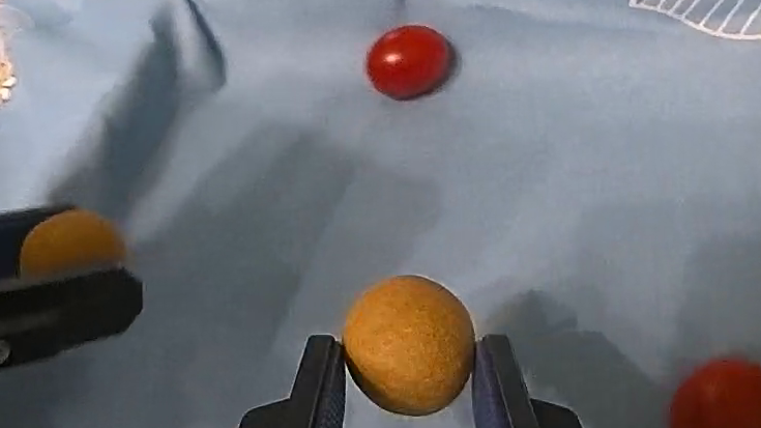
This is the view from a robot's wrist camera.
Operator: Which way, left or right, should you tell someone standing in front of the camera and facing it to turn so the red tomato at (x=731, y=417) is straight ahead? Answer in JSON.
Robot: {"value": "left"}
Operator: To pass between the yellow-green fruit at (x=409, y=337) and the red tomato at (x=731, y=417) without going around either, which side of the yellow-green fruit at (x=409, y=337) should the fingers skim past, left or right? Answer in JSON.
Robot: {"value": "right"}
